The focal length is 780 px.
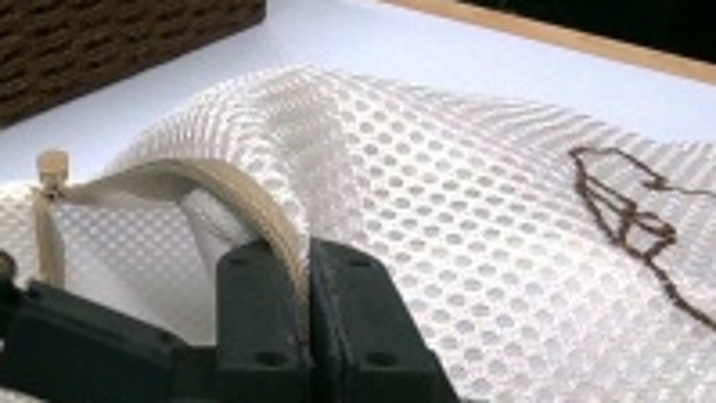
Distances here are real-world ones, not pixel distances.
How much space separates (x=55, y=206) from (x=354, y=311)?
165mm

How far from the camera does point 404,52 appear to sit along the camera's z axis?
1.515ft

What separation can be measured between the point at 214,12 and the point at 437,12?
0.489ft

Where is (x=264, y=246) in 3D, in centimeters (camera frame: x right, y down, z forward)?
(-1.4, 0.7, 11.7)

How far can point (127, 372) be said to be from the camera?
14.0 cm

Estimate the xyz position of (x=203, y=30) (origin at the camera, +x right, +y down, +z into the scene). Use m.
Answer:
(-0.089, -0.097, 0.448)

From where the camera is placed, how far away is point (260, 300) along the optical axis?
0.092 metres

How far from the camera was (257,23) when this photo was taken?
1.591 ft

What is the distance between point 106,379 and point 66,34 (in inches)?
10.73

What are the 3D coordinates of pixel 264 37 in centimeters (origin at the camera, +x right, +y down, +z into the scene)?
(-5.7, -9.7, 47.3)

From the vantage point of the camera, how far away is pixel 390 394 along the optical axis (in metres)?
0.077

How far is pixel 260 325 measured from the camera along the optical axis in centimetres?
8.6

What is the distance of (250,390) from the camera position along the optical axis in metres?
0.077

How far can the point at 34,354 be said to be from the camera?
0.444ft

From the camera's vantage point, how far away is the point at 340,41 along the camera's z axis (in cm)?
47.1

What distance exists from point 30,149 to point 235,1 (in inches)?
6.54
